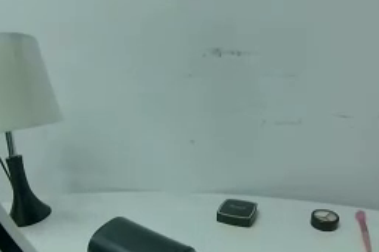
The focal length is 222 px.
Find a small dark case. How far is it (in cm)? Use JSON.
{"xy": [238, 211], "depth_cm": 38.1}
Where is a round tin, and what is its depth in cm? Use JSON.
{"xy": [325, 220], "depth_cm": 33.0}
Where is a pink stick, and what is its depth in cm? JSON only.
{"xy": [365, 233], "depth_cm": 30.0}
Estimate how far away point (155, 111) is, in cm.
47.7
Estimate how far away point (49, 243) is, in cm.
31.8
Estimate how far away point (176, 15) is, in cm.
42.8
